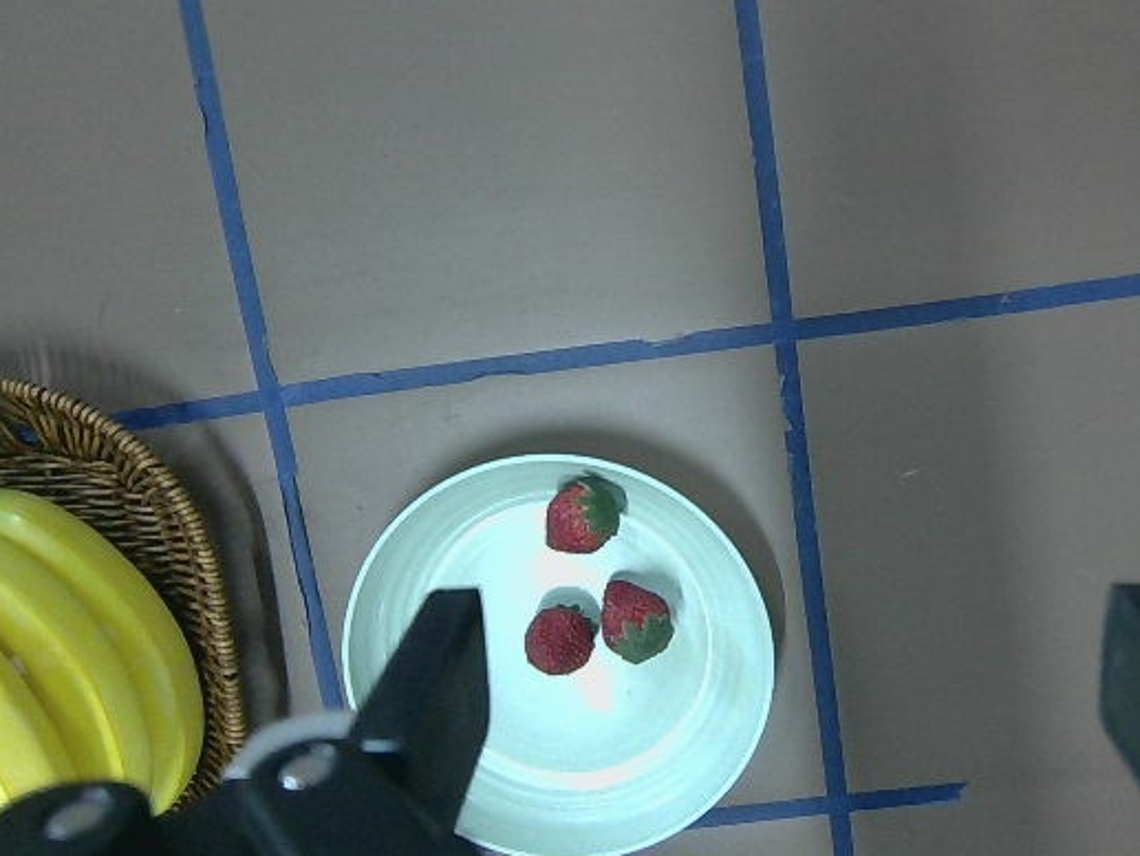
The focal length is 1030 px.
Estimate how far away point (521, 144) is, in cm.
45.2
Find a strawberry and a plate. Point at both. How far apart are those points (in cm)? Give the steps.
Strawberry: at (636, 614), depth ≈ 45.7 cm
Plate: at (605, 757), depth ≈ 49.7 cm
Difference in the image plane ≈ 8.1 cm
Depth difference = 49.7 − 45.7 = 4.0 cm
Distance = √(difference in the image plane² + depth difference²) = √(8.1² + 4.0²) = 9.0 cm
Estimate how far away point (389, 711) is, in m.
0.11
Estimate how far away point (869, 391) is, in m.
0.47
